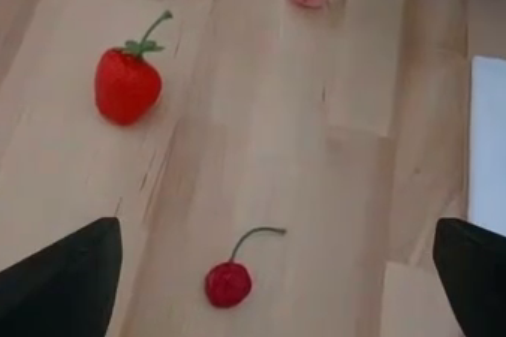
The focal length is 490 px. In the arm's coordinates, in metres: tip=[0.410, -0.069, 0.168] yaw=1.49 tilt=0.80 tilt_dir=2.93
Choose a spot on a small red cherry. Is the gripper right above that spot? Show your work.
Small red cherry: pixel (226, 277)
Going straight down, the gripper lands at: (214, 330)
Offset right in the image ≈ 0.005 m
Offset up in the image ≈ 0.025 m
Image right, in the arm's axes = (cos(yaw), sin(yaw)) = (cos(1.49), sin(1.49)) = (0.081, 0.997)
Image up, in the arm's axes = (-sin(yaw), cos(yaw)) = (-0.997, 0.081)
Move = offset right · image right + offset up · image up = 0.005 · (0.081, 0.997) + 0.025 · (-0.997, 0.081) = (-0.025, 0.007) m
Target = tip + move = (0.410, -0.069) + (-0.025, 0.007) = (0.385, -0.062) m
Length of the move = √((-0.025)² + 0.007²) = 0.026 m
Lined up (within 0.02 m)? 0.026 ≥ 0.02, so no
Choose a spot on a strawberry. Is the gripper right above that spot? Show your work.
Strawberry: pixel (127, 75)
Going straight down, the gripper lands at: (214, 330)
Offset right in the image ≈ -0.055 m
Offset up in the image ≈ 0.133 m
Image right, in the arm's axes = (cos(yaw), sin(yaw)) = (cos(1.49), sin(1.49)) = (0.081, 0.997)
Image up, in the arm's axes = (-sin(yaw), cos(yaw)) = (-0.997, 0.081)
Move = offset right · image right + offset up · image up = -0.055 · (0.081, 0.997) + 0.133 · (-0.997, 0.081) = (-0.137, -0.044) m
Target = tip + move = (0.410, -0.069) + (-0.137, -0.044) = (0.273, -0.113) m
Length of the move = √((-0.137)² + (-0.044)²) = 0.144 m
Lined up (within 0.02 m)? 0.144 ≥ 0.02, so no
